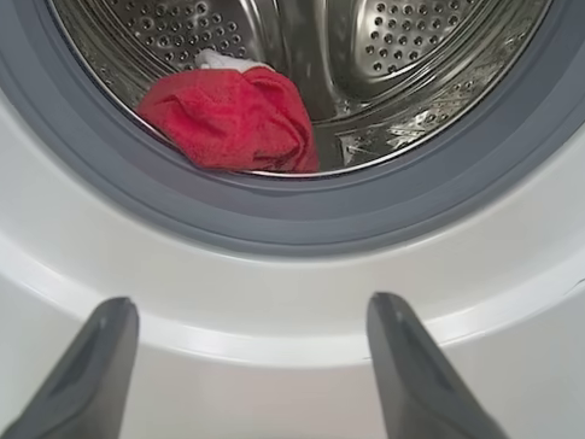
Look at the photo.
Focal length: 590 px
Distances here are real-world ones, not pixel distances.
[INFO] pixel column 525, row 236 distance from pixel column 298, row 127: 15.8 cm
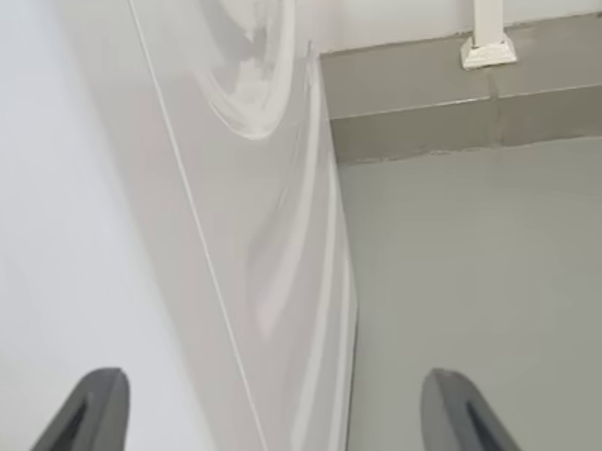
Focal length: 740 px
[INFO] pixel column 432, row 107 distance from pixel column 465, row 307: 32.3 cm
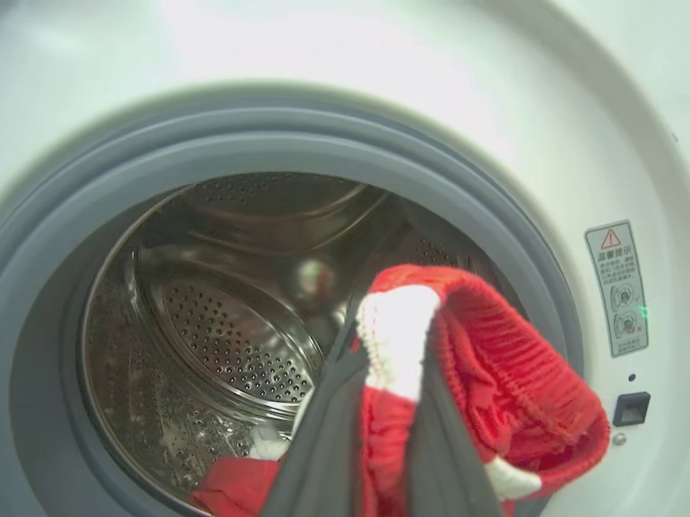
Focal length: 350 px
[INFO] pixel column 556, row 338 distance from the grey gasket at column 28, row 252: 22.9 cm
